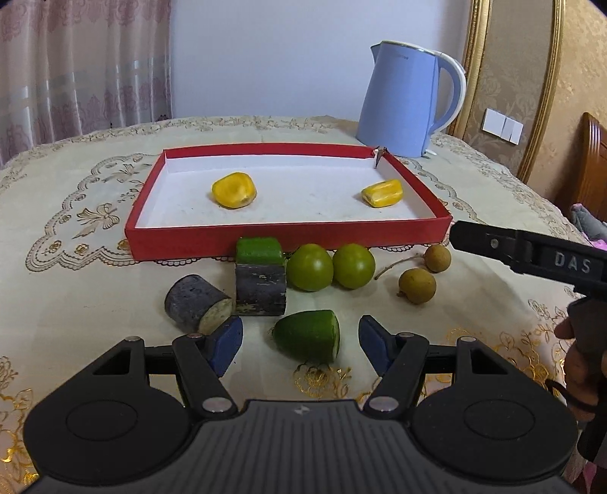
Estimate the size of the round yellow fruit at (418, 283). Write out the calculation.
Physical span ≈ 2.8 cm
Edges: (405, 297), (430, 272)
Span in the image = √((430 − 405)² + (297 − 272)²) = 35 px
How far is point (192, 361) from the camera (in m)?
0.079
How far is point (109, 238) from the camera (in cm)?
23.4
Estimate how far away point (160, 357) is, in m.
0.084
